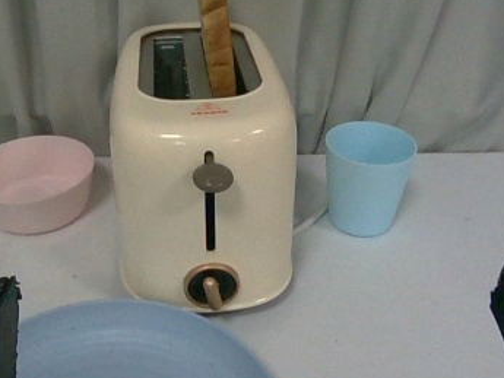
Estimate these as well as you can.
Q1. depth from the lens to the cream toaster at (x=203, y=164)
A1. 35.4 centimeters

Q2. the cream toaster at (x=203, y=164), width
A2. 12.1 centimeters

